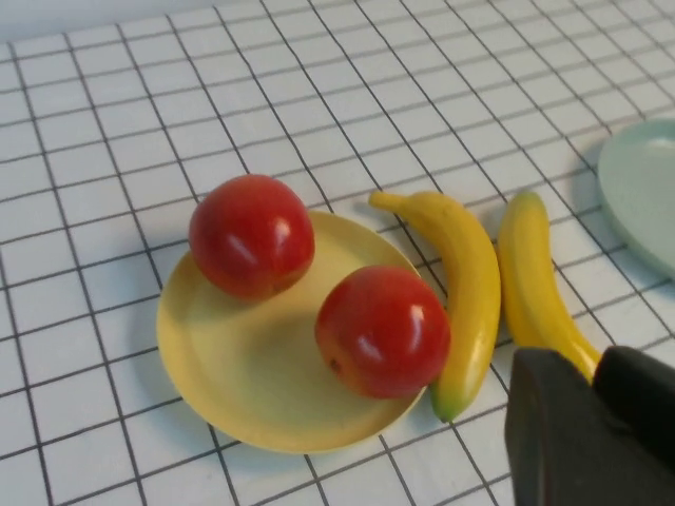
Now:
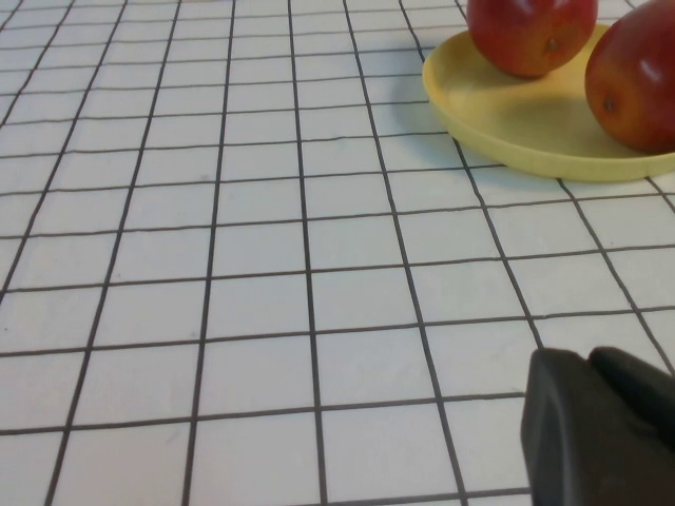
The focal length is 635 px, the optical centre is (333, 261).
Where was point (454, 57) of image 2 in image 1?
[185, 284]
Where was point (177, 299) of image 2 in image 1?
out of view
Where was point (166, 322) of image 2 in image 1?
out of view
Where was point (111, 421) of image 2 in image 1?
out of view
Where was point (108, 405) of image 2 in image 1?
out of view
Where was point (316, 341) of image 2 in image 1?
out of view
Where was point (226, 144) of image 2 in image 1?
out of view
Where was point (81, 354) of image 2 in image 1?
out of view
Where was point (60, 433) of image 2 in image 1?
out of view
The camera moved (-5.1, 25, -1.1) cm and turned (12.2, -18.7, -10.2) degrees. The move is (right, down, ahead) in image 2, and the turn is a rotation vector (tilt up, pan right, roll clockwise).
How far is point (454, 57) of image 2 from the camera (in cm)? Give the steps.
Match in image 1: (185, 284)
Lens distortion: small
Corrected for the turn = (185, 284) rotated by (-12.2, 18.7, 10.2) degrees = (380, 412)
Parallax in y = 412 - 57 = 355 px
Pixels from centre = 412 - 261 = 151 px
Depth = (focal length * move down - pixels from centre * move ahead) / parallax = (635 * 25 - 151 * (-1.1)) / 355 = (15875 - (-166.1)) / 355 = 16041.1 / 355 = 45.2 cm
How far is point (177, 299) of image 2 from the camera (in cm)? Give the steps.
Match in image 1: out of view, so can't triangulate
Depth ≈ 30.6 cm
